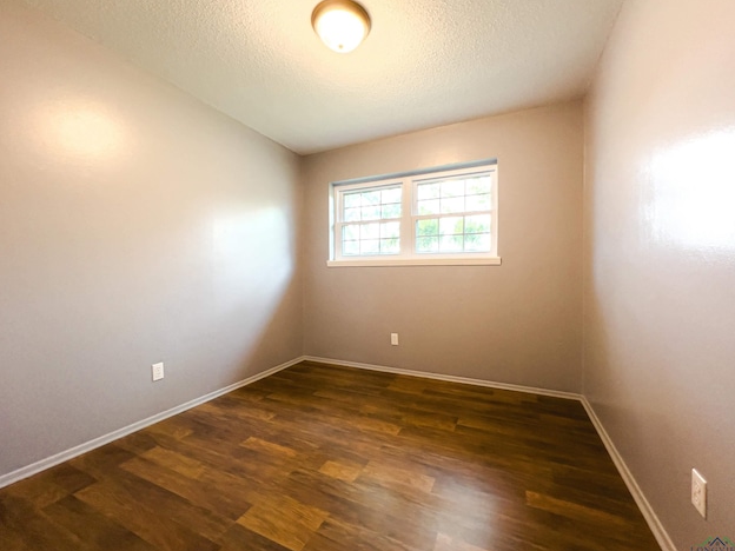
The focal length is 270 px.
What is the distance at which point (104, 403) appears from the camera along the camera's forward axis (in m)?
1.72

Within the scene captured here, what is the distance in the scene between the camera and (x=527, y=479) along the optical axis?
4.52 feet

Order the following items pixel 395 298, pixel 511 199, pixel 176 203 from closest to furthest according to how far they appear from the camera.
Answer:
pixel 176 203 → pixel 511 199 → pixel 395 298

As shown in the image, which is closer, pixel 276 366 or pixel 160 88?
pixel 160 88

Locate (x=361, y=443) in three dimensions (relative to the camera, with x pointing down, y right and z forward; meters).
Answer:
(1.05, -0.04, 1.71)

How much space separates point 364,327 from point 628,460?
86.9 inches

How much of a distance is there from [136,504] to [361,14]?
2639 mm

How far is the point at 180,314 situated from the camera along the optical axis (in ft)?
7.02

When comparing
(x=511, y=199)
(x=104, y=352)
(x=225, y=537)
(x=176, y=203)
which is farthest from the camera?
(x=511, y=199)

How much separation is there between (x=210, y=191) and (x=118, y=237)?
2.55 ft

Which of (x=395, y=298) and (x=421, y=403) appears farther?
(x=395, y=298)

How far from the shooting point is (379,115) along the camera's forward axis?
98.5 inches

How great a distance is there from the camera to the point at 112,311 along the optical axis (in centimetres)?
176

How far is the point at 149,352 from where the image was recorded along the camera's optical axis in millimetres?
1950

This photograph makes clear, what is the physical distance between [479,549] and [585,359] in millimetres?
1807

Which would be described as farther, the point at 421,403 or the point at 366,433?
the point at 421,403

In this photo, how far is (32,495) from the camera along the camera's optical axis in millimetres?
1302

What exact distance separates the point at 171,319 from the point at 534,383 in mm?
3035

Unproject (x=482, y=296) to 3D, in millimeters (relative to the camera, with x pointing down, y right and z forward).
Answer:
(195, 1084, 2585)

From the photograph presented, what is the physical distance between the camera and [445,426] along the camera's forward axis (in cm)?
188

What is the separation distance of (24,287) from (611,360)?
3242mm

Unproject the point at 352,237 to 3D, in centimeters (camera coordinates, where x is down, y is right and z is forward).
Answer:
(-46, -17, 332)

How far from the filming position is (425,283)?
281 centimetres
